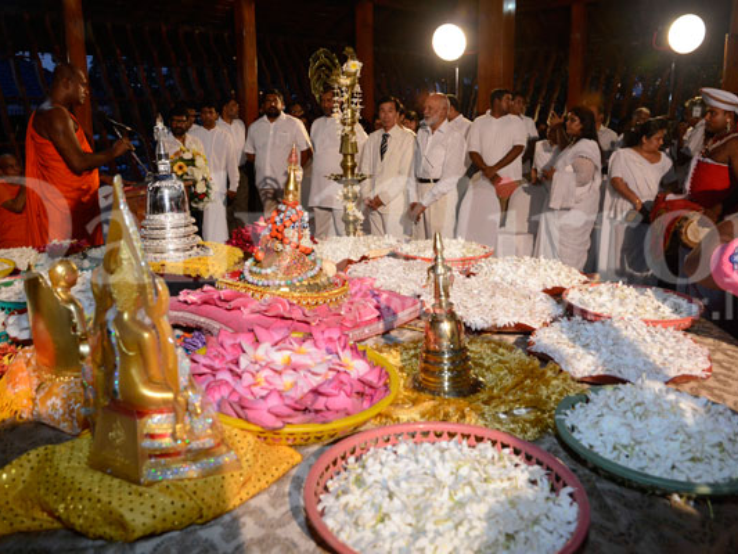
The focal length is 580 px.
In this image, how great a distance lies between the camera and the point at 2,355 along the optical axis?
1.67 metres

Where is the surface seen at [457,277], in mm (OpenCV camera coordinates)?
(402, 3, 2636)

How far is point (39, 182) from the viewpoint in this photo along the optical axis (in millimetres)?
3526

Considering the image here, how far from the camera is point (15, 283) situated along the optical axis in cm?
233

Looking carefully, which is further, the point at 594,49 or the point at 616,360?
the point at 594,49

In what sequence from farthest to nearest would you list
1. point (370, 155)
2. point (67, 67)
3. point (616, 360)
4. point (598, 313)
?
point (370, 155) > point (67, 67) > point (598, 313) > point (616, 360)

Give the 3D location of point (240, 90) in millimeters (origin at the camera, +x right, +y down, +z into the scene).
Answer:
(-1729, -2503, 7851)

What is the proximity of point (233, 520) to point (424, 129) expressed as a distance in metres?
4.58

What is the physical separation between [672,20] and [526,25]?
7.40 ft

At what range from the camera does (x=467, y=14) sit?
24.8 feet

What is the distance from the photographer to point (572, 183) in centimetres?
544

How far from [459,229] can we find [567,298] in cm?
391

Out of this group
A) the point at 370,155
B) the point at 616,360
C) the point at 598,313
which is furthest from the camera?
the point at 370,155

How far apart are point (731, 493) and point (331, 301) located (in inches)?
52.3

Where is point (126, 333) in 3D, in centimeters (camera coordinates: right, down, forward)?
(-43, 10, 103)

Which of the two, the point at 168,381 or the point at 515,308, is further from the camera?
the point at 515,308

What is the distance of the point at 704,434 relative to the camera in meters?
1.19

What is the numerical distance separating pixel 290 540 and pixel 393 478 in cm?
21

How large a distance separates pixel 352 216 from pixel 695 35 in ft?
20.8

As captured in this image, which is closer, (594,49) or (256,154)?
(256,154)

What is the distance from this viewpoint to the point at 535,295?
2288mm

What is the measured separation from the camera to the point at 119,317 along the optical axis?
1041 millimetres

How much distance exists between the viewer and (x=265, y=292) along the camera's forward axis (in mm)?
2084
